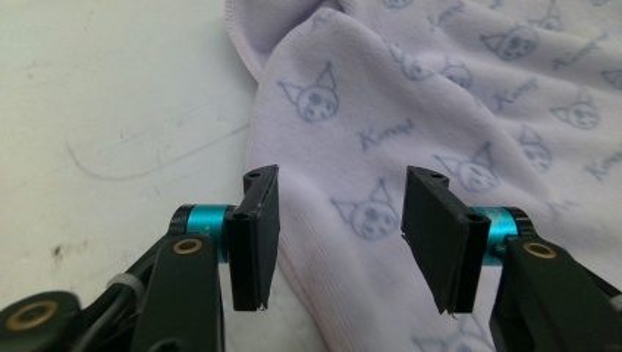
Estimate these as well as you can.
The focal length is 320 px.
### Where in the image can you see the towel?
(411, 132)

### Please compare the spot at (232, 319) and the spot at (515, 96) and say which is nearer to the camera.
the spot at (232, 319)

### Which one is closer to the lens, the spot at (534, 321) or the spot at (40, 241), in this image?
the spot at (534, 321)

